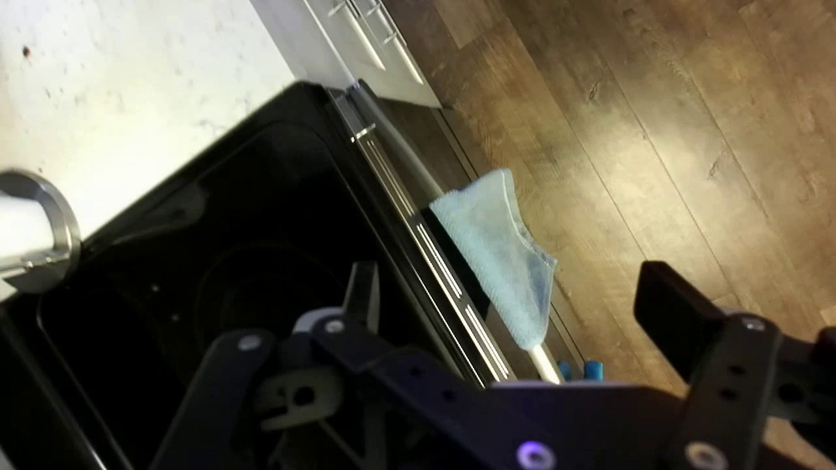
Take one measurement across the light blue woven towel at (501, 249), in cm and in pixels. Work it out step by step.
Physical span ≈ 21.0 cm
Edges: (468, 185), (545, 335)
Span in the image = √((545 - 468)² + (335 - 185)²) = 169 px
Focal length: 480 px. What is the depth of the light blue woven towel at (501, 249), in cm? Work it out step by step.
Distance from the camera = focal length × physical span / span in the image = 480 × 21.0 / 169 = 59.6 cm
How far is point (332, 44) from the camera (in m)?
0.699
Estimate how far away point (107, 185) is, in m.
0.622
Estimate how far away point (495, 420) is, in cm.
7.6
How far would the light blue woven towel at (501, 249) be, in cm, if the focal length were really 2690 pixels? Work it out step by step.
Distance from the camera = focal length × physical span / span in the image = 2690 × 21.0 / 169 = 334.3 cm
